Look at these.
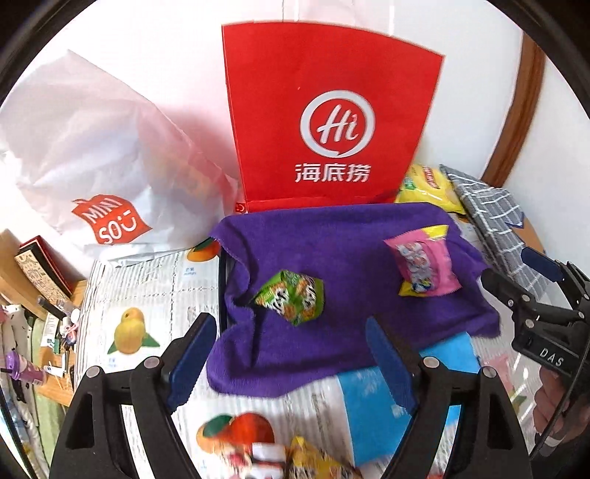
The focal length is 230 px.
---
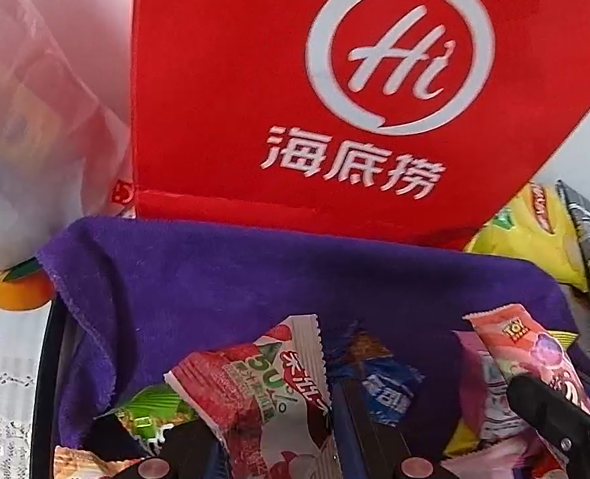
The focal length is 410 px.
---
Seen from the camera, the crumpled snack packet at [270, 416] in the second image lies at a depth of 99 mm.
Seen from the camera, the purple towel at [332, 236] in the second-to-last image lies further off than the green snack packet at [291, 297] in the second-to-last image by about 96 mm.
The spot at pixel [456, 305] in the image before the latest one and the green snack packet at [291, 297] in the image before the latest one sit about 225 mm from each other.
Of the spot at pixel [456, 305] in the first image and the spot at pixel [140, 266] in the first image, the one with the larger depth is the spot at pixel [140, 266] in the first image.
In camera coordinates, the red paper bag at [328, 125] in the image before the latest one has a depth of 213 mm.
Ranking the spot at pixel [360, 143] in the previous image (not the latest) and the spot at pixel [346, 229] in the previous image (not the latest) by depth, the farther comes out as the spot at pixel [346, 229] in the previous image (not the latest).
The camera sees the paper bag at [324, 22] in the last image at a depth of 148 mm.
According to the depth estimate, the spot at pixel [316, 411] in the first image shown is 190 mm from the camera.
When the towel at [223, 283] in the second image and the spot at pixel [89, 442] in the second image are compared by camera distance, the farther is the towel at [223, 283] in the second image.
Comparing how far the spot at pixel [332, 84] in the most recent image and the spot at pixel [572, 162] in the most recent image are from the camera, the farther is the spot at pixel [572, 162] in the most recent image.
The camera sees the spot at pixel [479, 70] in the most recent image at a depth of 165 mm.
